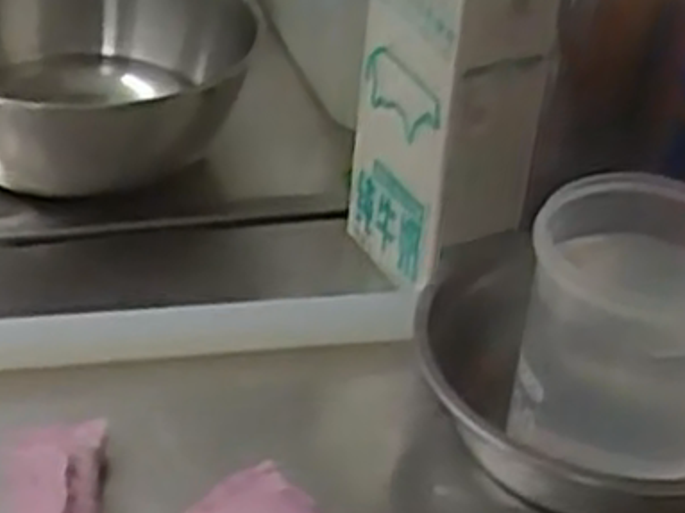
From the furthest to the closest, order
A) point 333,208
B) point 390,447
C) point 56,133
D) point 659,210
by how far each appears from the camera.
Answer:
point 333,208
point 56,133
point 390,447
point 659,210

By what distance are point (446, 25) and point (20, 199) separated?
11.77 inches

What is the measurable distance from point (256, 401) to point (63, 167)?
18.9 centimetres

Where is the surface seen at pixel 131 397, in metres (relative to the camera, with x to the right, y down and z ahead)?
(-0.107, 0.072, 0.647)

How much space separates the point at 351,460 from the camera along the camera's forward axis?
642 mm

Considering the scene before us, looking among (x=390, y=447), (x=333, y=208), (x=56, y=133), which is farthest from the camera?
(x=333, y=208)

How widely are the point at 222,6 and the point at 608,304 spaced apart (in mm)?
403

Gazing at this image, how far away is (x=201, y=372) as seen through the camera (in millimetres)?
665

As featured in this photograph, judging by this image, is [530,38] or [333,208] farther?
[333,208]

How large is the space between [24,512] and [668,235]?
315mm

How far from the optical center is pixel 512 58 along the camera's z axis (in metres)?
0.623

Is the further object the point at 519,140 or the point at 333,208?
the point at 333,208

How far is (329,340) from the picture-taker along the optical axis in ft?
2.242

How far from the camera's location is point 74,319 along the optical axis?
0.651 m

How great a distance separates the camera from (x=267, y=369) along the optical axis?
673mm

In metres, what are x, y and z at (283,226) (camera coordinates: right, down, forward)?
(-0.036, -0.019, 0.780)

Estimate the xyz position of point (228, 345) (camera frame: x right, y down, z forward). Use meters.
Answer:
(-0.060, 0.047, 0.672)

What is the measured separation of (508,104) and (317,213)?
17.6cm

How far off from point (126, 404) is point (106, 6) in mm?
339

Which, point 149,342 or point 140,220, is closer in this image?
point 149,342

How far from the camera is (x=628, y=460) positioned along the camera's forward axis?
0.587 m

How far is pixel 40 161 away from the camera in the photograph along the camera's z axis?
73.3 centimetres

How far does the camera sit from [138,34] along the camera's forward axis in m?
0.860
